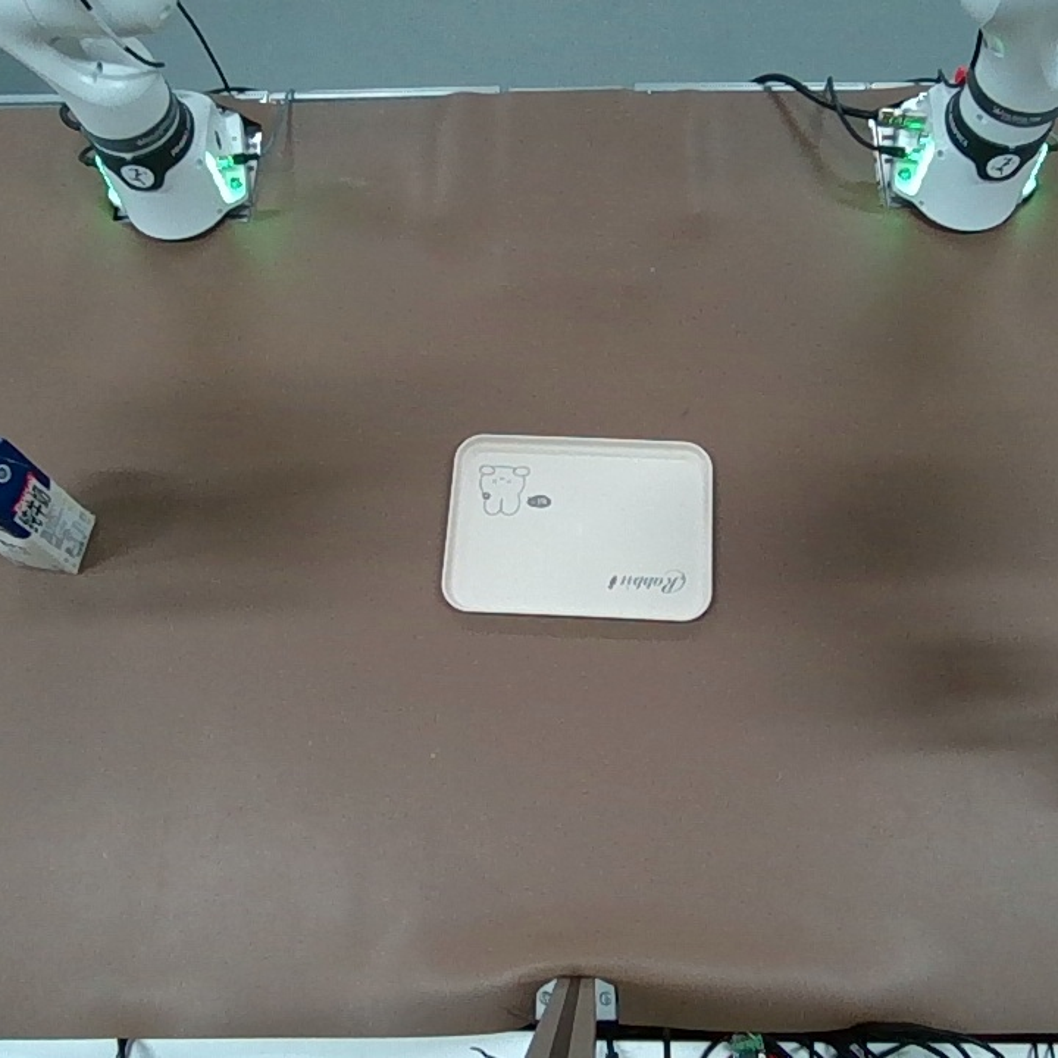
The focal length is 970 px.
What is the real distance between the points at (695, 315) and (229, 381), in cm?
59.3
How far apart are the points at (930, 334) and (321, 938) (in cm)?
99.3
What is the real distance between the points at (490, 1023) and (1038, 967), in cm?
54.3
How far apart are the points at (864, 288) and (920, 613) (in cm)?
43.0
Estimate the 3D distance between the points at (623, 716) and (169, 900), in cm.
50.6
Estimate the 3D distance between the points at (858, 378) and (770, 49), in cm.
159.4
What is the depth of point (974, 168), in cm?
117.8
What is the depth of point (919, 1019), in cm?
94.2
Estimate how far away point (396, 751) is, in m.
1.05
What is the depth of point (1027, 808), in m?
1.01
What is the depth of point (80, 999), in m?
0.97
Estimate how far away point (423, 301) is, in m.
1.25
